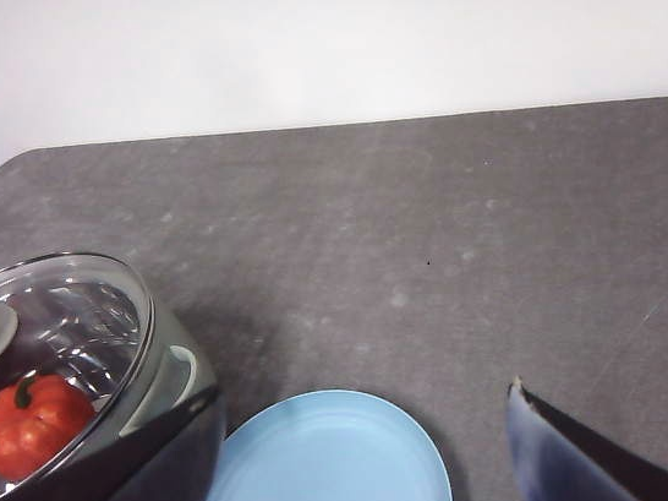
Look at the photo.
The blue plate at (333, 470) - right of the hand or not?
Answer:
no
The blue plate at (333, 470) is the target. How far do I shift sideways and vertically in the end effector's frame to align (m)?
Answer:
left 0.025 metres; down 0.213 metres
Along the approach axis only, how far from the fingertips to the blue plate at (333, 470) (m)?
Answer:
approx. 0.236 metres
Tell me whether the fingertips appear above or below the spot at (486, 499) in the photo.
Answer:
above
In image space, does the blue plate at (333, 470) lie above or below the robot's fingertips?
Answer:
below
